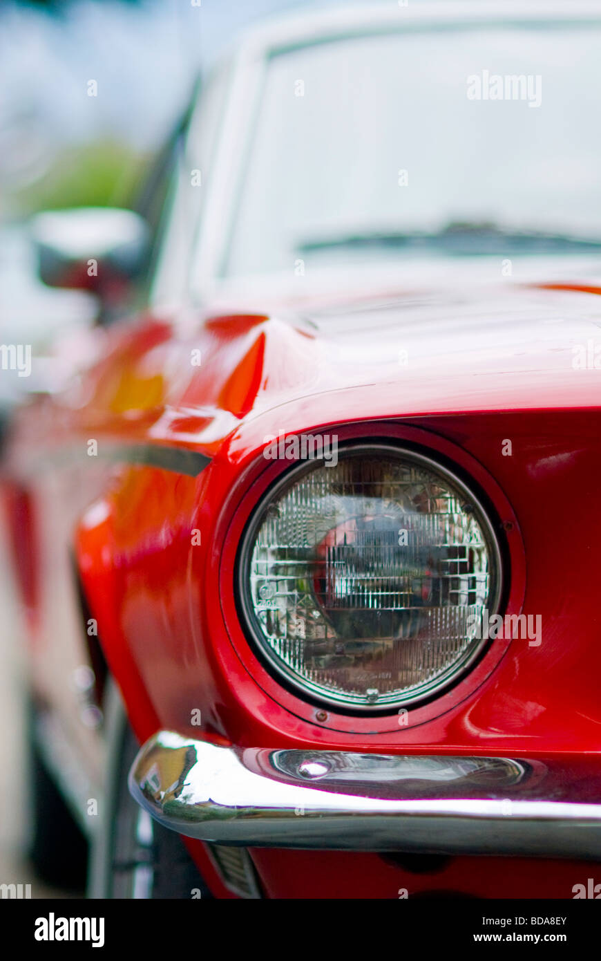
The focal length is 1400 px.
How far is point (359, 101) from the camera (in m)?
1.345
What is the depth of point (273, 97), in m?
1.370
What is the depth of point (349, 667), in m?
0.887
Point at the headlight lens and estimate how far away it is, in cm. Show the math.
Location: (371, 578)
Edges: (311, 695), (430, 460)
Size in pixels = √((430 - 311)² + (695 - 460)²) = 263 px
Actual size ≈ 16.6 cm
Depth = focal length · actual size / size in pixels = 1400 · 16.6 / 263 = 88.4 cm
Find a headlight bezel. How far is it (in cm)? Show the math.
Location: (248, 547)
Edges: (293, 696), (443, 458)
Size in pixels = √((443 - 293)² + (696 - 458)²) = 281 px
Actual size ≈ 17.7 cm
Depth = focal length · actual size / size in pixels = 1400 · 17.7 / 281 = 88.2 cm
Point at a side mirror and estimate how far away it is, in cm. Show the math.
Location: (90, 249)
Edges: (32, 241), (145, 256)
Size in pixels = √((145 - 32)² + (256 - 241)²) = 114 px
Actual size ≈ 12.9 cm
Depth = focal length · actual size / size in pixels = 1400 · 12.9 / 114 = 158.4 cm
